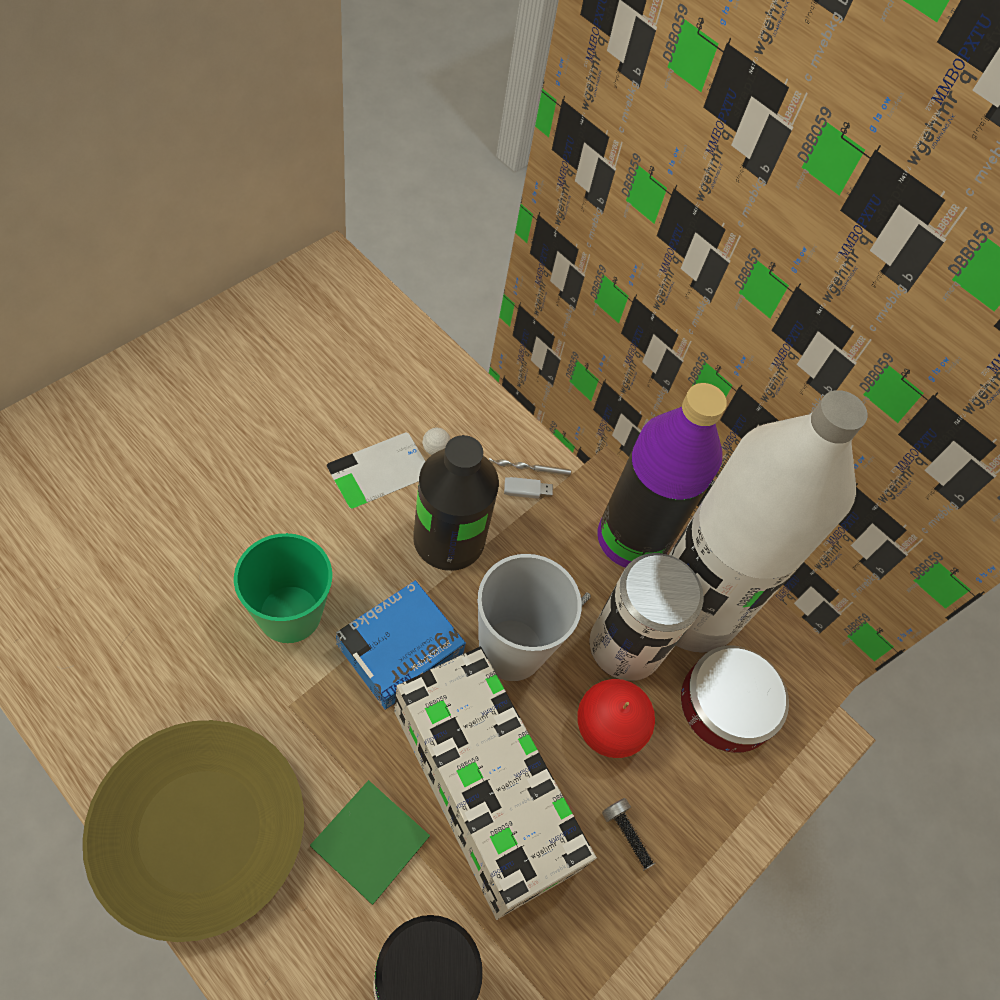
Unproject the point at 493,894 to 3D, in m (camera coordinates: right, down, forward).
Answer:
(-0.005, 0.284, 0.681)

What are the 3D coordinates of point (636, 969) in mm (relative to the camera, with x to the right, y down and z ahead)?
(102, 350, 706)

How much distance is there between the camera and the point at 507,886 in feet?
2.159

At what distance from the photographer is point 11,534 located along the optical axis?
81.4 centimetres

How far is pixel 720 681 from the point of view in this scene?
79.0 centimetres

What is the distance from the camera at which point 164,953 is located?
1.269 m

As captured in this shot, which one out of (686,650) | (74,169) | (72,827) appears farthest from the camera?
(72,827)

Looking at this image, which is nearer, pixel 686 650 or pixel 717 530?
pixel 717 530

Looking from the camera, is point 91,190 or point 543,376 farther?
point 543,376

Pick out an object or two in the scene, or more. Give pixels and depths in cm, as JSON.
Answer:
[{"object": "plate", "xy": [193, 831], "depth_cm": 71.1}, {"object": "plug", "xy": [527, 488], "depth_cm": 89.1}]

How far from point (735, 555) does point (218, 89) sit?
0.567 meters

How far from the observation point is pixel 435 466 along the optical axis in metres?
0.759

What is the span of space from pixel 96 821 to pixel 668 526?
0.497 meters

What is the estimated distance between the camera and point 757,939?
1.372 m

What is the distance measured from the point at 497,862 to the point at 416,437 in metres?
0.409

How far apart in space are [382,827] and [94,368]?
51.4cm

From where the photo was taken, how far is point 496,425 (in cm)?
93.3

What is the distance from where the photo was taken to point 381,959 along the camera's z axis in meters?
0.580
